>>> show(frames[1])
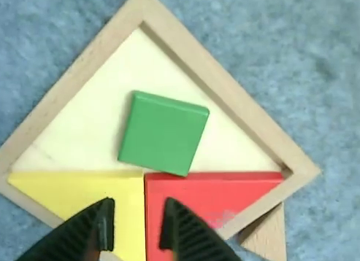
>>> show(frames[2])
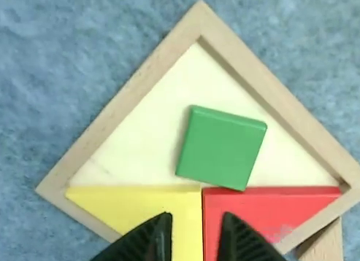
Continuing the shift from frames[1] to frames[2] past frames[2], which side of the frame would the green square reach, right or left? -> right
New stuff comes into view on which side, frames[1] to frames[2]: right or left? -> left
